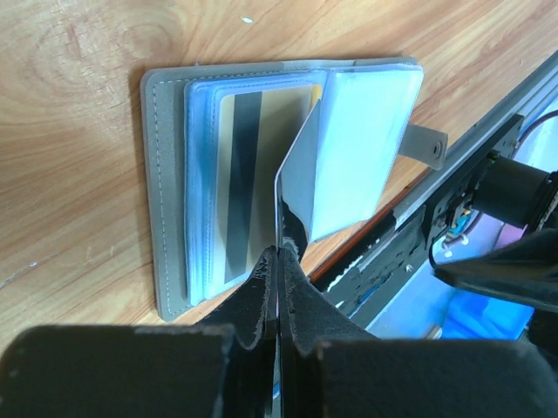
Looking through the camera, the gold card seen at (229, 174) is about 0.15 meters away.
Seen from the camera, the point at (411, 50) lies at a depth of 0.21 meters.
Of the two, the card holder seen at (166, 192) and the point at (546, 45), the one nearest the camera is the card holder seen at (166, 192).
